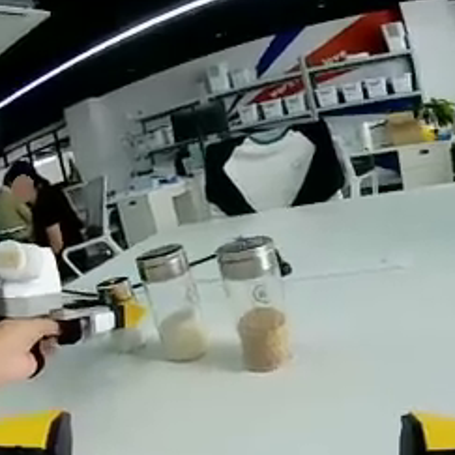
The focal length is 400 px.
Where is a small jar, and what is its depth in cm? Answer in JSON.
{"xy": [171, 289], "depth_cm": 40.2}
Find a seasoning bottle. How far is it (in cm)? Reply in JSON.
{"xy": [117, 293], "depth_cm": 45.2}
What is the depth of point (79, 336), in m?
0.368
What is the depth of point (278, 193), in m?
1.276
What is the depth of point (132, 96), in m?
5.574
